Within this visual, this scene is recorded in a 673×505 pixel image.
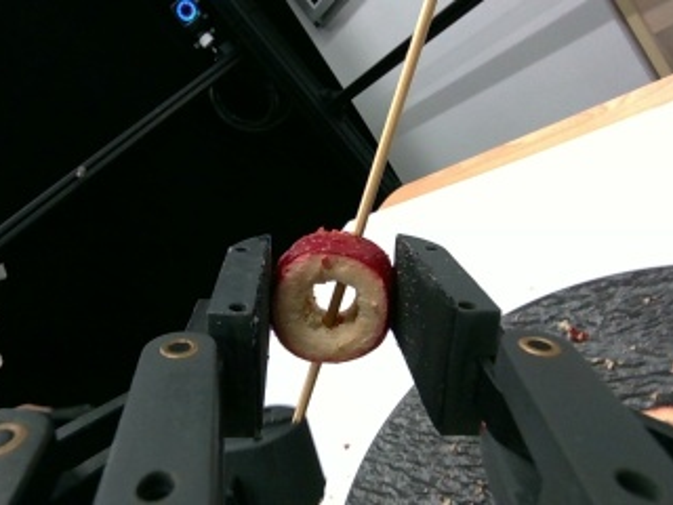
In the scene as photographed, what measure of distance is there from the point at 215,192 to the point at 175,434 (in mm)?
1424

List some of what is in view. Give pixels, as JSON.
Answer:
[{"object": "cored red fruit", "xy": [333, 295]}]

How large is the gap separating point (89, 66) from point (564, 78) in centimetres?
137.8

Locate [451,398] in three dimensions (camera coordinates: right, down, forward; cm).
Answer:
(1.9, 2.5, 7.9)

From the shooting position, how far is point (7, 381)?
1.039m

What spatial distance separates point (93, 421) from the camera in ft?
0.204

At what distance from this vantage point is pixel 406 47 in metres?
1.256

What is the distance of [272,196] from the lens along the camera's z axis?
1532mm

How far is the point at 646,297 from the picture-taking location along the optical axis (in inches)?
7.68

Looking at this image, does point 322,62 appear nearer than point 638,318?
No

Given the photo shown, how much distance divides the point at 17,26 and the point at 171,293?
2.691 feet

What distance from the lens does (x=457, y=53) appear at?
152.0cm

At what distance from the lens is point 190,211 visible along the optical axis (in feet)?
4.453

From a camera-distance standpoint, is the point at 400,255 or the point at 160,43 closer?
the point at 400,255

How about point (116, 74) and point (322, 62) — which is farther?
point (322, 62)

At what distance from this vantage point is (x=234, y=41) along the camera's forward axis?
4.811 feet

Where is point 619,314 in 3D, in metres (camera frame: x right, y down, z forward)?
(0.117, 0.026, 0.199)

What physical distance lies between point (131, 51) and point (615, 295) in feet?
4.761
